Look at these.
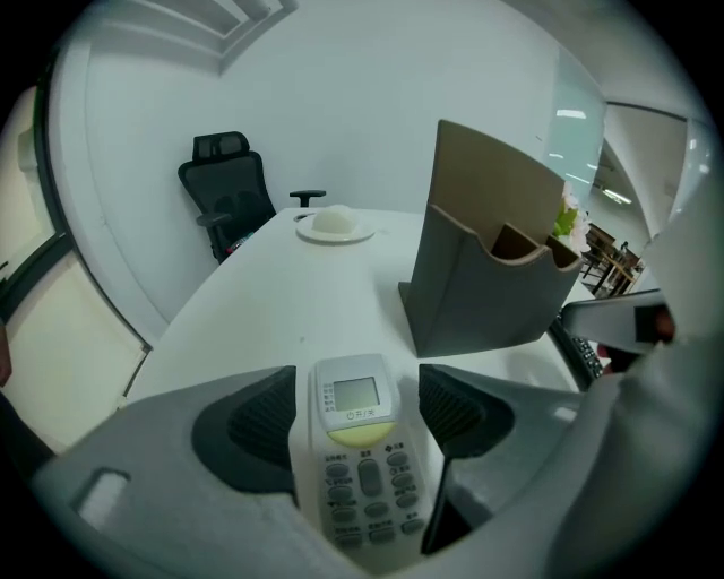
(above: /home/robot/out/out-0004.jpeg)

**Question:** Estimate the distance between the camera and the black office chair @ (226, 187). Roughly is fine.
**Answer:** 29 inches.

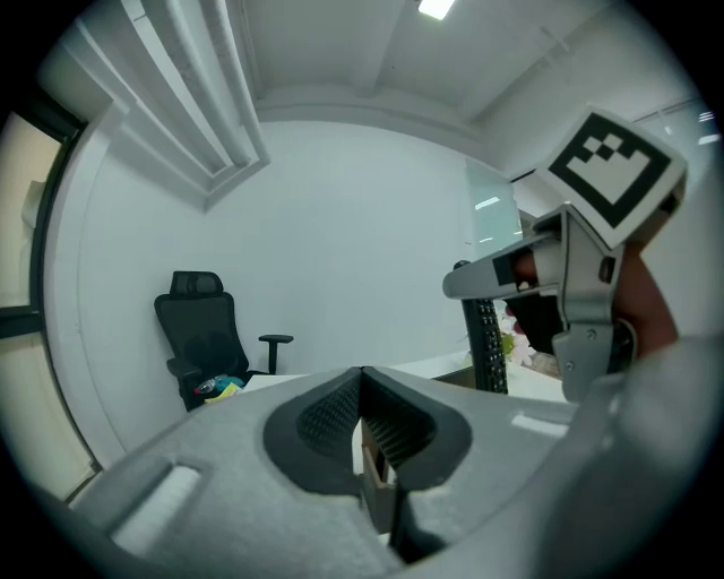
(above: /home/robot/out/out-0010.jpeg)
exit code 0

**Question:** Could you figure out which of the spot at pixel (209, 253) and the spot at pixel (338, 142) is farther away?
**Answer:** The spot at pixel (338, 142).

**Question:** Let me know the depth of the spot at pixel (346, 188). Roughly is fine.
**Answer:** 48 inches.

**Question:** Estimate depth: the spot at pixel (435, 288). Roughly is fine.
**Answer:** 54 inches.

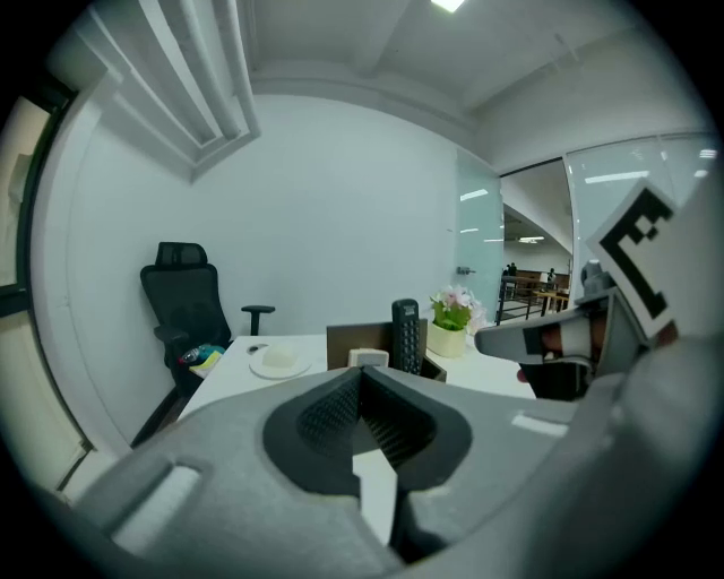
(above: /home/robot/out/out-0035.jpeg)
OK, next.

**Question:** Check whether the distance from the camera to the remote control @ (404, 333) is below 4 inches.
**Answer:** No.

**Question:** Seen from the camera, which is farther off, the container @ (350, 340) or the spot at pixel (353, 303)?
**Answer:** The spot at pixel (353, 303).

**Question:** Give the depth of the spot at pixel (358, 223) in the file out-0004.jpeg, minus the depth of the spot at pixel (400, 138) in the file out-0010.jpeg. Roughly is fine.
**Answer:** -40 inches.

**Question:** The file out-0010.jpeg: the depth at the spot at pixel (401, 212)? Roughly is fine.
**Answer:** 52 inches.

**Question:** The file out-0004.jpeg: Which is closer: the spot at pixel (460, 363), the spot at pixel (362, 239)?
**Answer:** The spot at pixel (460, 363).

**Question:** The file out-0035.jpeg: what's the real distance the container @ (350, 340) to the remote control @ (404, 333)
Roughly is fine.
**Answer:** 3 inches.

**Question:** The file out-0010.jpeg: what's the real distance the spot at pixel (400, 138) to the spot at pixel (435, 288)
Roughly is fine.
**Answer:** 58 inches.

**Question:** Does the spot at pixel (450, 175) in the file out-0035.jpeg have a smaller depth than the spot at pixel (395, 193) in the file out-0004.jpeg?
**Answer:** No.

